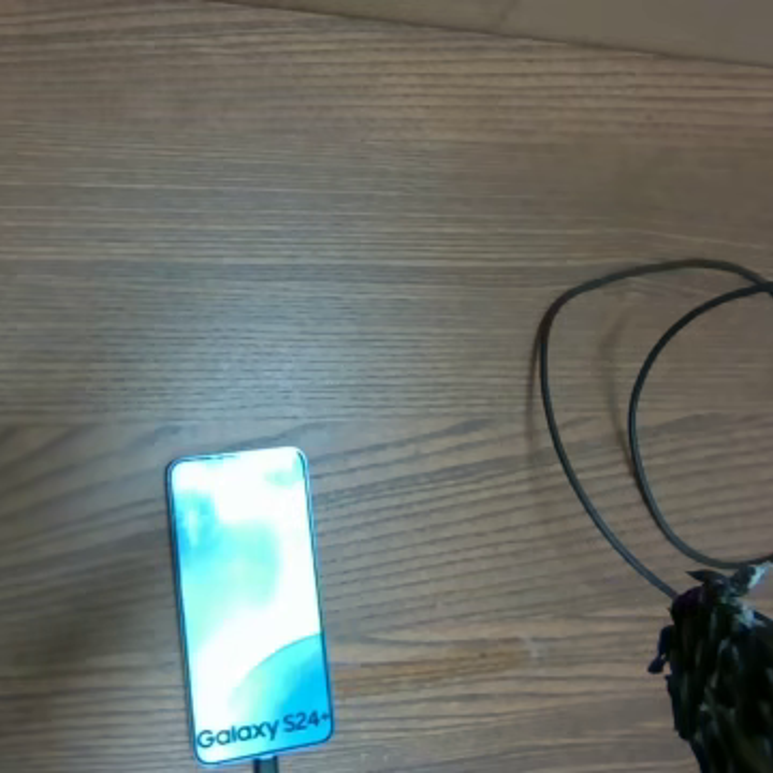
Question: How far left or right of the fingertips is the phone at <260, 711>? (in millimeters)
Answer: Close to 17 millimeters left.

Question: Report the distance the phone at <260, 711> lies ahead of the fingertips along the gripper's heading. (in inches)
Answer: Around 7.1 inches forward.

